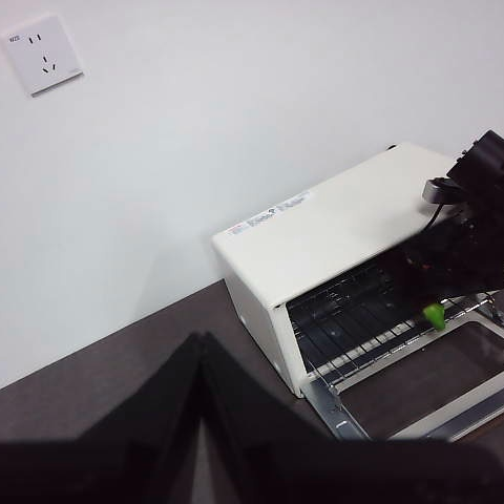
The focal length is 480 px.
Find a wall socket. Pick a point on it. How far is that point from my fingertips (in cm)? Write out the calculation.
Where the fingertips would meet: pixel (204, 367), depth ≈ 12.3 cm
Wall socket: pixel (39, 47), depth ≈ 69.8 cm
Ahead = object depth - fingertip depth = 69.8 - 12.3 = 57.5 cm
Right of the fingertips ≈ -23.6 cm
Down from the fingertips ≈ -32.9 cm
Total distance = sqrt(ahead^2 + right^2 + down^2) = sqrt(57.5^2 + (-23.6)^2 + (-32.9)^2) = 70.3 cm
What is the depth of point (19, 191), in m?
0.780
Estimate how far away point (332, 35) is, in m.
0.831
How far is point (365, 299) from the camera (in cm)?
75.0
